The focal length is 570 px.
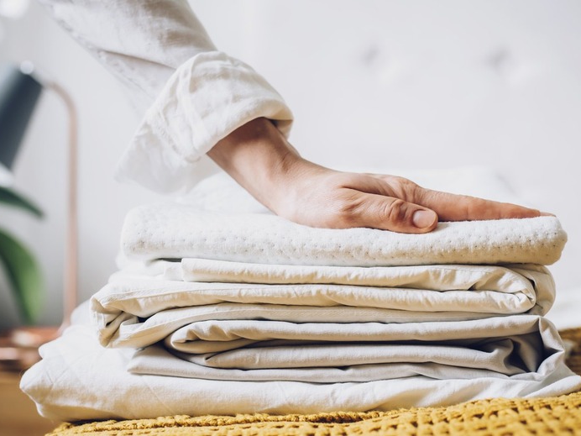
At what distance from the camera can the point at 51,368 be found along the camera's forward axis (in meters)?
0.51

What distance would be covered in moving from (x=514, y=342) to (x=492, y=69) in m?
0.87

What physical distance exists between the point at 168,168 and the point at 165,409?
0.89 ft

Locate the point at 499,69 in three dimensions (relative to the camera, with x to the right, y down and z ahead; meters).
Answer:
(0.45, -0.32, 1.22)

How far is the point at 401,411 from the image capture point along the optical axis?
1.44 ft

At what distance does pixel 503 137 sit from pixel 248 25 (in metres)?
0.63

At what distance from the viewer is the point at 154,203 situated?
587 mm

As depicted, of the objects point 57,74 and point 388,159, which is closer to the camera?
point 388,159

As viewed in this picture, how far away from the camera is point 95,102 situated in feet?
5.48

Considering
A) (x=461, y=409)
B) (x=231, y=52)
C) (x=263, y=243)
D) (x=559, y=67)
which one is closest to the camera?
(x=461, y=409)

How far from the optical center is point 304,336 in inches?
18.7

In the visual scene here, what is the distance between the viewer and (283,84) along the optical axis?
4.23ft

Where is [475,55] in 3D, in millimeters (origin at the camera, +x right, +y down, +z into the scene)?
(391, -344, 1206)

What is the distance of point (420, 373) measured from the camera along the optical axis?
0.47 metres

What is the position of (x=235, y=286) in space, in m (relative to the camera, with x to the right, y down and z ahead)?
(-0.05, 0.06, 0.47)

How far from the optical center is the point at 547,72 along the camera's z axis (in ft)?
3.85

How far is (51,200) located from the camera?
174cm

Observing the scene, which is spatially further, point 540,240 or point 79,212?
point 79,212

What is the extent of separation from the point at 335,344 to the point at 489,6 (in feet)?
3.16

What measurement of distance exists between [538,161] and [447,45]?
310mm

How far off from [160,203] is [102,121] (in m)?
1.17

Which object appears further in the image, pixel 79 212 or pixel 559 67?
pixel 79 212

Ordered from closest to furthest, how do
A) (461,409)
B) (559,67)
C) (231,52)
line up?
(461,409) < (559,67) < (231,52)
